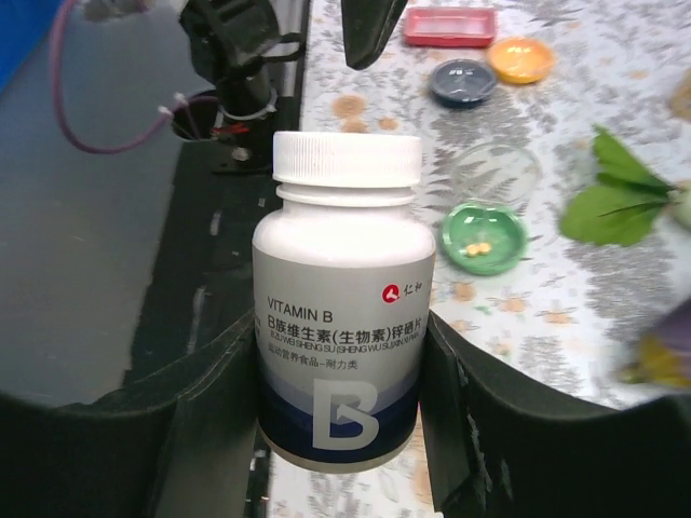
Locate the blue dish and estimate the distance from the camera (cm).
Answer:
(463, 81), 48.7 cm

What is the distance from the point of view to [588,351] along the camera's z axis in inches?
12.99

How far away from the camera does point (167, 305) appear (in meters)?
0.381

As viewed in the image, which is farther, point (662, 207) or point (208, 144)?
point (208, 144)

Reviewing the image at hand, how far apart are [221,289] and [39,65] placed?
0.498m

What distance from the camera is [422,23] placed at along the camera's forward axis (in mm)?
554

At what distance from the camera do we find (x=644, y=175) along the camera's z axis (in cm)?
37.0

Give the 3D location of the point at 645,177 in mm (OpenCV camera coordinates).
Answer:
(263, -76, 369)

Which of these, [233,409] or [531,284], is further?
[531,284]

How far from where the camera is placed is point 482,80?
0.482m

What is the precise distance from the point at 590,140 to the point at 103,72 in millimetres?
622

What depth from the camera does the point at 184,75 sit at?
1.838 ft

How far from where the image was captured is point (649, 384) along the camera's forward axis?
0.313m

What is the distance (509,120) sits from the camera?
466 mm

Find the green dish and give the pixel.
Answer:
[464,221]

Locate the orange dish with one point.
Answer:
[520,59]

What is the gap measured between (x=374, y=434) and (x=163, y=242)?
366mm

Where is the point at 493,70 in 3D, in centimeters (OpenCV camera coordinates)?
(17.6, -23.0, 50.0)

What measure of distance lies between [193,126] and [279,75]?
128mm

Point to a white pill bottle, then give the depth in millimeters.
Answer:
[343,313], 100 millimeters

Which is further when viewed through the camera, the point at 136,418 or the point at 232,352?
the point at 232,352
